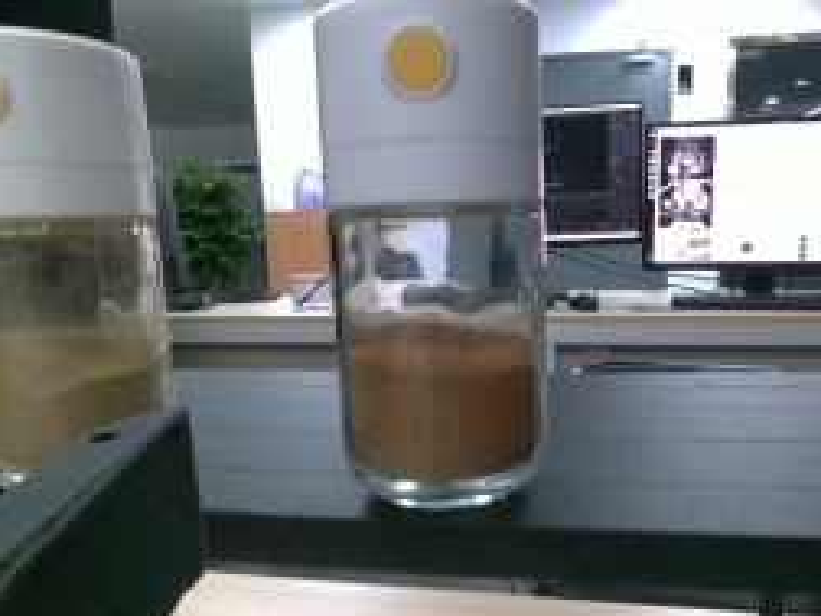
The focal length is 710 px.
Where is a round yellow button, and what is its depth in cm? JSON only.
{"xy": [418, 50], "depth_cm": 15.9}
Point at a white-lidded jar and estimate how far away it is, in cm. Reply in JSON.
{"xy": [27, 109], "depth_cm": 18.2}
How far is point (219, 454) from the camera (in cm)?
25.3
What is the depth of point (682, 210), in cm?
172.2
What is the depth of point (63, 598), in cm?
6.6
